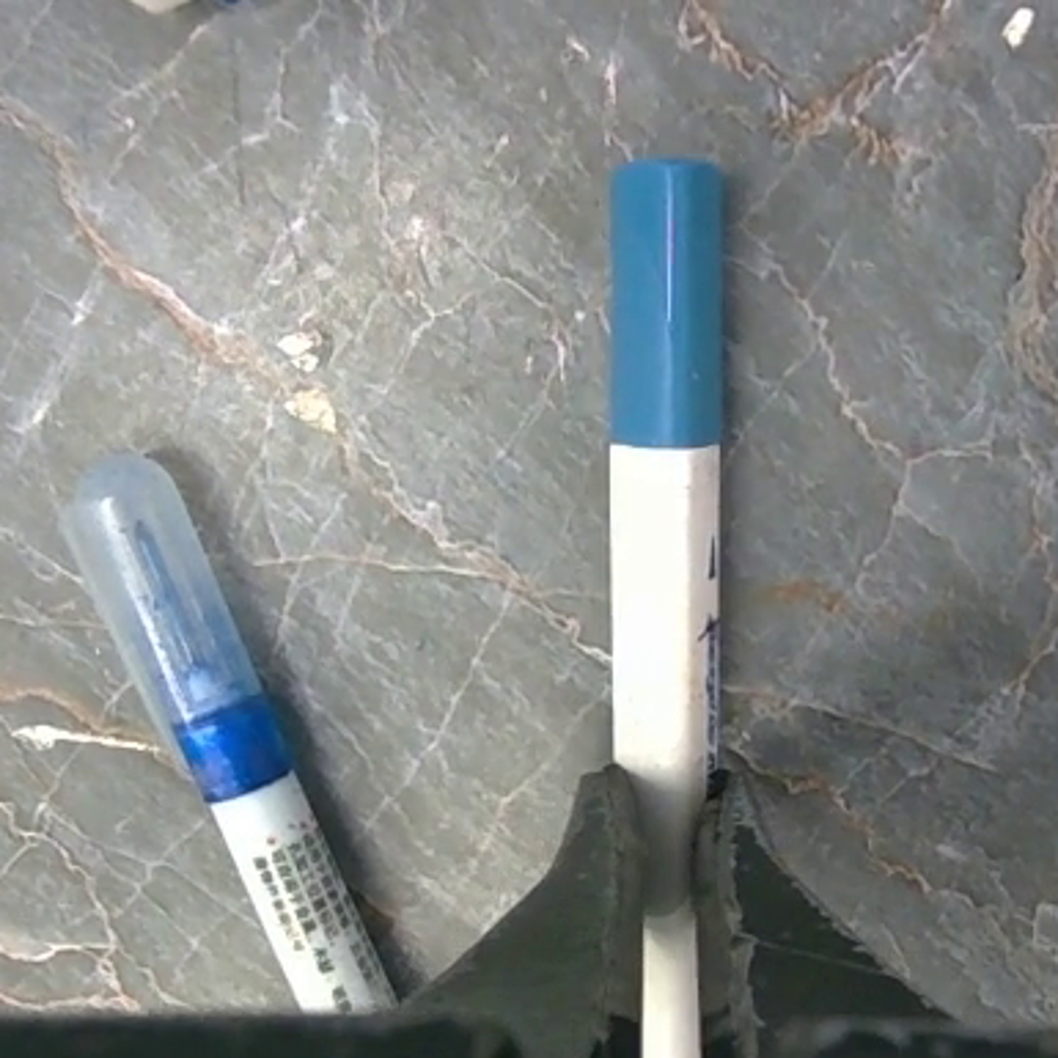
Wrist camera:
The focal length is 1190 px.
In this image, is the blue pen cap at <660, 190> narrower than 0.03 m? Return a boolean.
true
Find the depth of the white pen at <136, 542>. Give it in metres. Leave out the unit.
0.141
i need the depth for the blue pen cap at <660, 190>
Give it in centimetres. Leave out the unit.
12.5
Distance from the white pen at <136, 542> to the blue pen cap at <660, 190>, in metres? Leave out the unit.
0.074
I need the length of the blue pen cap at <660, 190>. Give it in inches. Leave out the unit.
1.2
